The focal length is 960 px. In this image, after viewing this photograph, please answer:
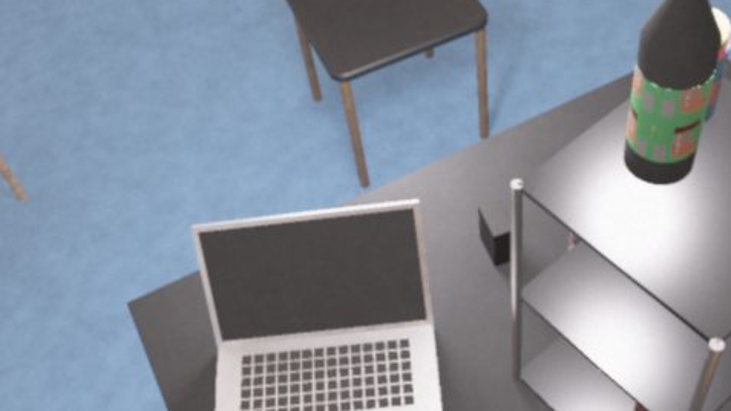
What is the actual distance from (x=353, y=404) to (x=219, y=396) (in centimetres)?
20.7

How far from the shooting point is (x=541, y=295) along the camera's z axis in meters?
1.248

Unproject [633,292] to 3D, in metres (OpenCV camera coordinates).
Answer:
(0.344, 0.111, 1.233)

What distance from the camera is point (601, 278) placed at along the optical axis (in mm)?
1251

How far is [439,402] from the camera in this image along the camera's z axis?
1422mm

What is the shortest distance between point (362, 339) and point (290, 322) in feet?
0.378

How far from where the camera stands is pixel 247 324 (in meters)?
1.507

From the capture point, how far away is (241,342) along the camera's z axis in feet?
4.992

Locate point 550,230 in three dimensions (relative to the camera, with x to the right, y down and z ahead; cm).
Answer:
(30.7, 4.2, 159.3)

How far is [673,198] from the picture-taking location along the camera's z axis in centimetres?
103.3

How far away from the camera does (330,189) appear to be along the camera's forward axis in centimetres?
276.1

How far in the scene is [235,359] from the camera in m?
1.509

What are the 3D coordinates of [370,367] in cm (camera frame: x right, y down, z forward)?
(0.7, 24.7, 147.0)

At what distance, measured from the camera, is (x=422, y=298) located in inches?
58.38
